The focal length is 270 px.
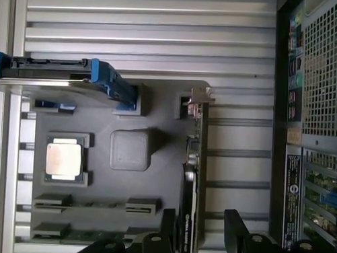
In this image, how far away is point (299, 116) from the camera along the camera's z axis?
281mm

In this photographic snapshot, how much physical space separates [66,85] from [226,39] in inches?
8.79

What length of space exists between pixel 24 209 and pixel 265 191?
31.2 cm

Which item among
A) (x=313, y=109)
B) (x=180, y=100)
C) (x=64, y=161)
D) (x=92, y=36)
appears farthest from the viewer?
(x=92, y=36)

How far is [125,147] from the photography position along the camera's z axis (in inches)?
7.65

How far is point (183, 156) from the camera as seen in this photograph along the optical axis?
1.091 feet

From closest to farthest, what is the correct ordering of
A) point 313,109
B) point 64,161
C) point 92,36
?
point 313,109 < point 64,161 < point 92,36

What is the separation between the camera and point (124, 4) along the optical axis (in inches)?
13.49

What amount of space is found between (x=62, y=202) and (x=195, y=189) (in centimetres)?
16.4

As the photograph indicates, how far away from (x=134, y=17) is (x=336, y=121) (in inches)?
10.44

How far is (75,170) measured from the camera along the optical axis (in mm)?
323

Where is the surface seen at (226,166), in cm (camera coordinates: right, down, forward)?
(7.4, 5.0, 33.6)

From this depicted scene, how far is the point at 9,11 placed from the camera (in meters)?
0.350

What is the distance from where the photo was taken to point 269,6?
13.03 inches

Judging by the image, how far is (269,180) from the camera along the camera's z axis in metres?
0.332

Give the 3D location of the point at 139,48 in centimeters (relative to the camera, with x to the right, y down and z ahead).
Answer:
(-3.7, -10.1, 34.2)

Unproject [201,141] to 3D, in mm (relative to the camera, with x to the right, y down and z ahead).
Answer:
(32, 14, 258)

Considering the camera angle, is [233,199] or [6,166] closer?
[233,199]

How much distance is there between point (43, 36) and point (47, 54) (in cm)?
2.6

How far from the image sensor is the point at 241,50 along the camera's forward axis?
33.4cm

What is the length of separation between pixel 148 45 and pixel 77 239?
25.3cm

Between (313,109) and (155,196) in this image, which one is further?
(155,196)
